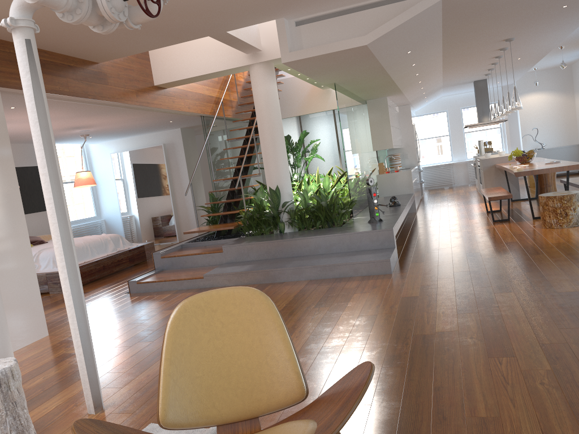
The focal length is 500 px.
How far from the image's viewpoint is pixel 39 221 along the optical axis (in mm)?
9298

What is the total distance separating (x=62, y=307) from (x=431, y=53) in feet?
18.9

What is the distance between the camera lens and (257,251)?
6.06 meters

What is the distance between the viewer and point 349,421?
2.31 meters

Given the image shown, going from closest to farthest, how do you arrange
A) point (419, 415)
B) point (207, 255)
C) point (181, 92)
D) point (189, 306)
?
point (189, 306)
point (419, 415)
point (207, 255)
point (181, 92)

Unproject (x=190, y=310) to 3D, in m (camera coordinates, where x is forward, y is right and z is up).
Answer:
(2.03, -0.40, -0.38)

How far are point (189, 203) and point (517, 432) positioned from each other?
29.9ft

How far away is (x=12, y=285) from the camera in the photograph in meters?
4.31

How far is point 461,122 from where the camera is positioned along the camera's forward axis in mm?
13992

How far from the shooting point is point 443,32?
6.01 meters

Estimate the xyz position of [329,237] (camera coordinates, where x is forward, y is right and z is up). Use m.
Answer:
(5.78, 0.47, -0.24)

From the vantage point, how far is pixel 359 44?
4.90 metres

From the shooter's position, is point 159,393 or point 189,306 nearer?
point 159,393

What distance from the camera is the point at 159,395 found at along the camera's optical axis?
1.83 metres

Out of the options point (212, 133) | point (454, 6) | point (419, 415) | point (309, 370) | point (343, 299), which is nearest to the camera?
point (419, 415)

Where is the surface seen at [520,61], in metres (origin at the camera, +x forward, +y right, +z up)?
(9.32, 4.29, 2.90)

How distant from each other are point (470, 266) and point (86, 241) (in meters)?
5.63

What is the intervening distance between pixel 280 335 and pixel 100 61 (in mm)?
4862

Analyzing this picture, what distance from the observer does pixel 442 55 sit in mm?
7489

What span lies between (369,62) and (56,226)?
423 cm

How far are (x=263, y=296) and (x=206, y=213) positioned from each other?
9.17m

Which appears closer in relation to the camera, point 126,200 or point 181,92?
point 181,92

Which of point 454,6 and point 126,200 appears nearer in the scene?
point 454,6
